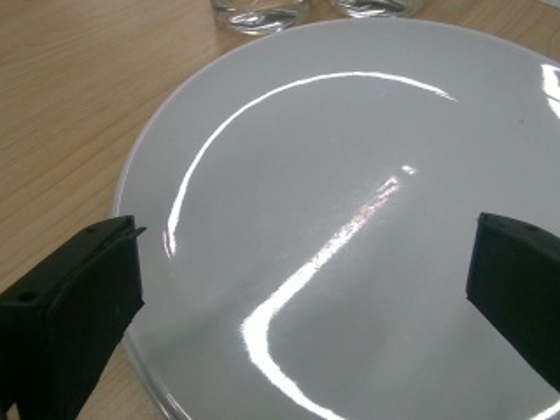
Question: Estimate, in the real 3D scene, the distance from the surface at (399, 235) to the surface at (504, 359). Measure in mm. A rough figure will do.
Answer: 53 millimetres.

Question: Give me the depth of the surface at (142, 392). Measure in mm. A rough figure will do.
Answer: 126 millimetres.

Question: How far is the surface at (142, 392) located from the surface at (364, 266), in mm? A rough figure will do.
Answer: 90 millimetres.

